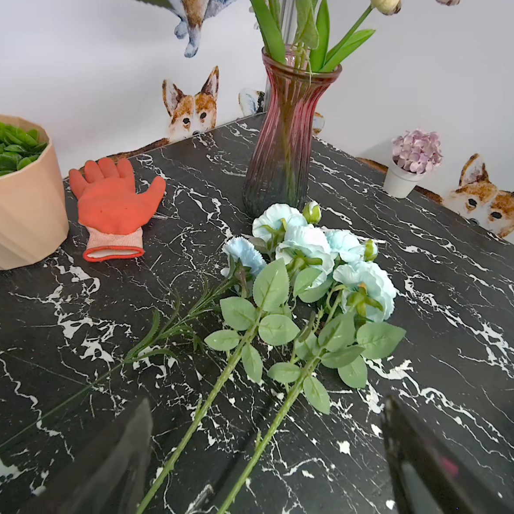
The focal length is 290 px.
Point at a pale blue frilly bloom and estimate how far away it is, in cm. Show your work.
Pixel: (305, 243)
Endpoints: (285, 233), (331, 271)
Size in pixels = √((331 - 285)² + (271 - 233)²) = 60 px
Physical size ≈ 6.9 cm
Distance from the camera = focal length · physical size / size in pixels = 290 · 6.9 / 60 = 33.4 cm
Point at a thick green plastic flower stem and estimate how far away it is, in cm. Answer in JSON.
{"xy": [314, 363], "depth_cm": 29.4}
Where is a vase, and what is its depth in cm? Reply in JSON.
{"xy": [279, 168], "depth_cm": 40.3}
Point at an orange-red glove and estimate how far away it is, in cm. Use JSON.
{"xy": [116, 210], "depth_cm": 40.0}
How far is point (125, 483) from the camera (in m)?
0.07
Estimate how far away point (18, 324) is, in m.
0.30
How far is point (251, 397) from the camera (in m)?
0.29
